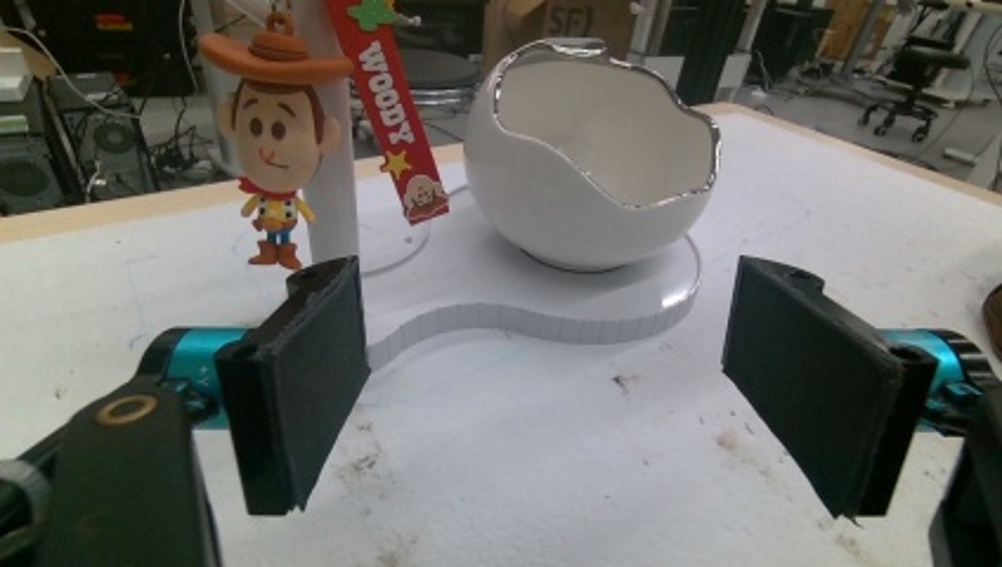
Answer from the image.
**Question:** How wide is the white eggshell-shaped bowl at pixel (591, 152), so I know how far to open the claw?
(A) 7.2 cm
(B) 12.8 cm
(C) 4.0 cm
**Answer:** B

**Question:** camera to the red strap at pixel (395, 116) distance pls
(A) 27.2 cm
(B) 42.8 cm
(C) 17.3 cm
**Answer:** C

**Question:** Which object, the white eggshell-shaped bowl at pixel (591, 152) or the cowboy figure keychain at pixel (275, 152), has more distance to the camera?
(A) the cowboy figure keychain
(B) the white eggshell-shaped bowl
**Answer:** B

